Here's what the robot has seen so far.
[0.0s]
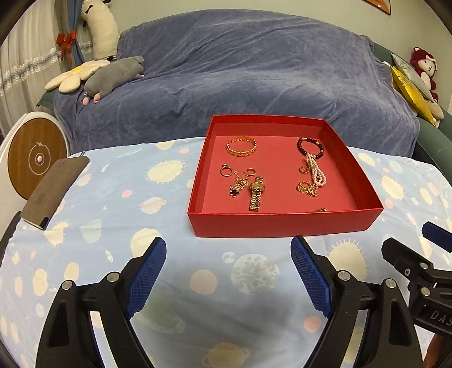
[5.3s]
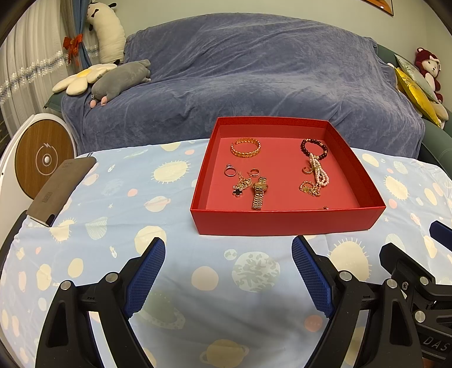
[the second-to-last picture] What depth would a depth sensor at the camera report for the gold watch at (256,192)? 252 millimeters
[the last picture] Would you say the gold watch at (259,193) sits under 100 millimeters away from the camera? nope
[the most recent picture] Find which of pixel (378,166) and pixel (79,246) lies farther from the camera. pixel (378,166)
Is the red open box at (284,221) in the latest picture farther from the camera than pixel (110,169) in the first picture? nope
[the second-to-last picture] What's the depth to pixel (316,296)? 67 millimeters
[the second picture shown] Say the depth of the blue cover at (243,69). 904 millimeters
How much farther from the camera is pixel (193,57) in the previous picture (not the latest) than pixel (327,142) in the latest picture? 585 millimeters
